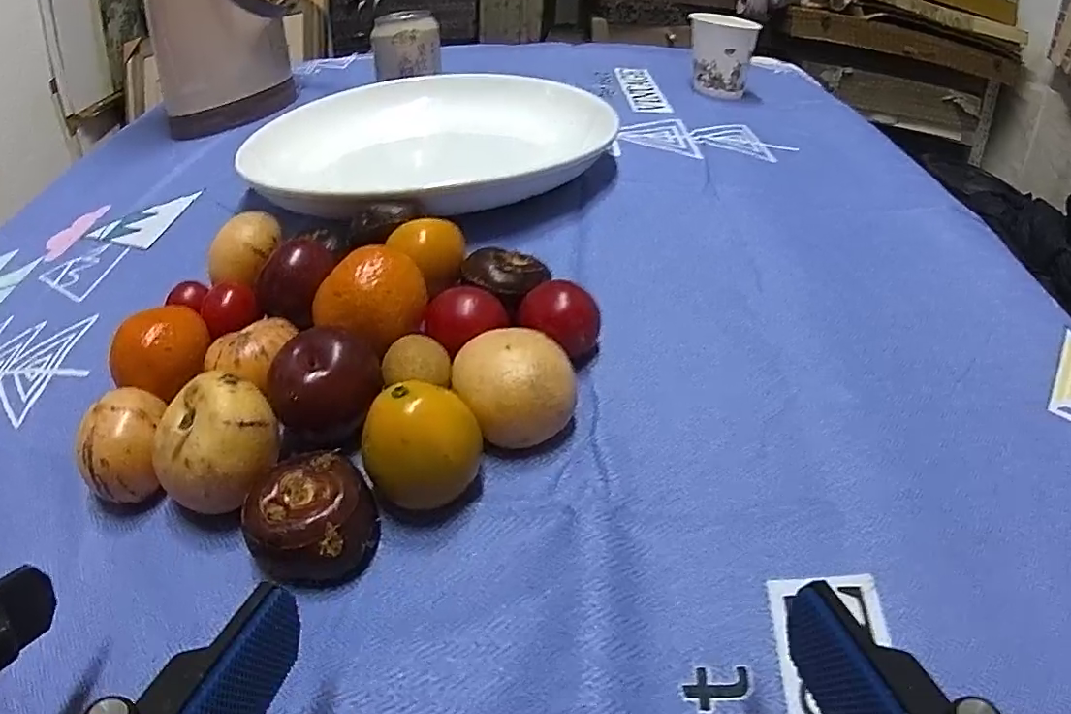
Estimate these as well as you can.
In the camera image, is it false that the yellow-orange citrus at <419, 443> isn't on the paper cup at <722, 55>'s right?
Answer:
no
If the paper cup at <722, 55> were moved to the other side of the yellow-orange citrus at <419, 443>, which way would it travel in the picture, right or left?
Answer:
left
